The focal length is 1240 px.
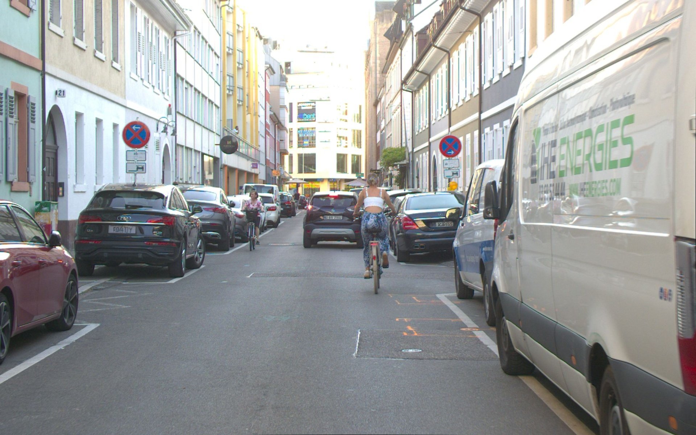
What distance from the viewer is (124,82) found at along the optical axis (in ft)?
117

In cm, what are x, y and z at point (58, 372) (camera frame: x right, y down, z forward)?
(-243, 134, 1052)

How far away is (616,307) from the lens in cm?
579

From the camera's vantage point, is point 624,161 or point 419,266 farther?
point 419,266

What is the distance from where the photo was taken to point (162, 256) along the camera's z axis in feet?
69.0

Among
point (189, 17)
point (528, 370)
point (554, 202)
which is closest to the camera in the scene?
point (554, 202)

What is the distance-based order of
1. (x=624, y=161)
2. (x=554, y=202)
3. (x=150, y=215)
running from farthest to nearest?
(x=150, y=215) > (x=554, y=202) > (x=624, y=161)

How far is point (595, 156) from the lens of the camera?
6.23m

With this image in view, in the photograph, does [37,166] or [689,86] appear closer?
[689,86]

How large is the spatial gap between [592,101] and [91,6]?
26452 mm

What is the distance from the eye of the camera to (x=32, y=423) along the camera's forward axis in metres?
8.26

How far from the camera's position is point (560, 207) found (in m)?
7.27

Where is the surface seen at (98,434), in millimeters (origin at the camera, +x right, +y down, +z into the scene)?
(-1555, 1382, 7807)

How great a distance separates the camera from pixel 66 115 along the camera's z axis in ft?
94.5

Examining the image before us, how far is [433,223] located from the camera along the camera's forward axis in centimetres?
2625

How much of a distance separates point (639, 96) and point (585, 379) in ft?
6.48

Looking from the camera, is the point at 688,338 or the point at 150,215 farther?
the point at 150,215

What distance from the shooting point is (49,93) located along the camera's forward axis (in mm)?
26295

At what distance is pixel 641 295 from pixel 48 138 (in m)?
22.4

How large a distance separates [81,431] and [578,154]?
11.8 feet

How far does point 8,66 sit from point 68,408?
1555cm

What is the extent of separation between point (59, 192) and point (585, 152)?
931 inches

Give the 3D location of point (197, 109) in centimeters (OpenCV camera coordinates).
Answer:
(-649, -450, 5438)
